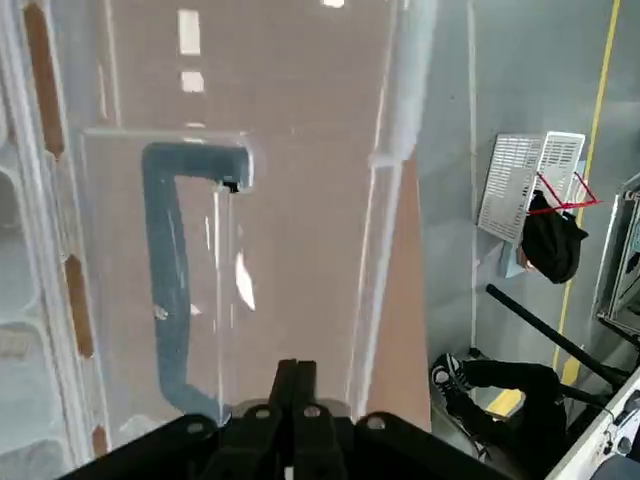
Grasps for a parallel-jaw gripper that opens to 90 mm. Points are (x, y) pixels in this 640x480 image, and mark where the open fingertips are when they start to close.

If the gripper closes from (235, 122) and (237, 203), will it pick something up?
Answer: Yes

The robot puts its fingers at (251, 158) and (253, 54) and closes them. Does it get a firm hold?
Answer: No

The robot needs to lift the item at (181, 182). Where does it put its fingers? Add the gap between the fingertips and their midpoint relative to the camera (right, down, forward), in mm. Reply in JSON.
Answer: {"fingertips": [[195, 119], [216, 208]], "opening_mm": 48, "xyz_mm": [-62, -41, 208]}

